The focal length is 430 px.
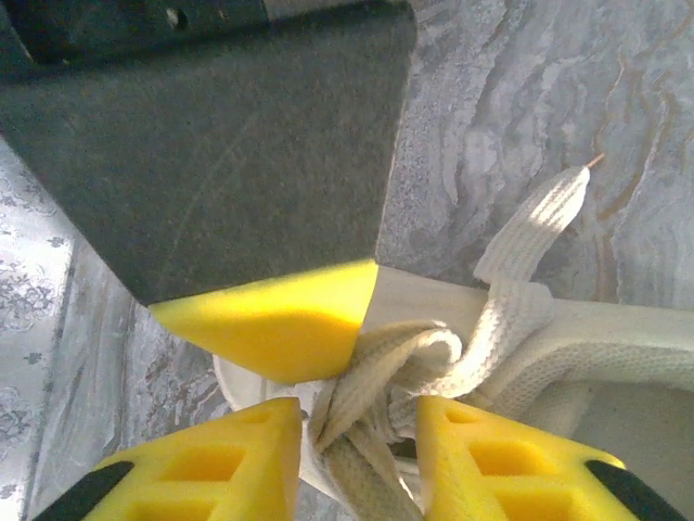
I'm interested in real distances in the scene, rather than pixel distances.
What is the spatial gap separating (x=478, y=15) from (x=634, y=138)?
103 millimetres

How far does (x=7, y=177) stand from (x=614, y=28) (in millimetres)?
502

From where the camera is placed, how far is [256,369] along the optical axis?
0.081m

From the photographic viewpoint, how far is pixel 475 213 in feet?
0.635

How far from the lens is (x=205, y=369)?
27.8 cm

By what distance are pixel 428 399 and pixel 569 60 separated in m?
0.171

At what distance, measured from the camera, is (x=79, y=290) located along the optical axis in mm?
411

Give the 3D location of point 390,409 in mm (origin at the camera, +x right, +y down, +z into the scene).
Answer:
(9, 36, 104)

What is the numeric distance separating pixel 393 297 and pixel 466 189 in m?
0.080

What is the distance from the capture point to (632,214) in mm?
157

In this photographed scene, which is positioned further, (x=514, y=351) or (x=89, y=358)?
(x=89, y=358)

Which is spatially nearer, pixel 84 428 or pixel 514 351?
pixel 514 351

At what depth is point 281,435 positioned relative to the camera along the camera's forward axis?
0.073 meters

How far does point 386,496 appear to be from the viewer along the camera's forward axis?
9.7 centimetres

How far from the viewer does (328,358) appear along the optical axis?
3.25 inches

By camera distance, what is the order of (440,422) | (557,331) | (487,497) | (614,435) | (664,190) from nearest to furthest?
(487,497) → (440,422) → (557,331) → (614,435) → (664,190)

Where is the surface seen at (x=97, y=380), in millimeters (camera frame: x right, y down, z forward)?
(-216, 101, 356)
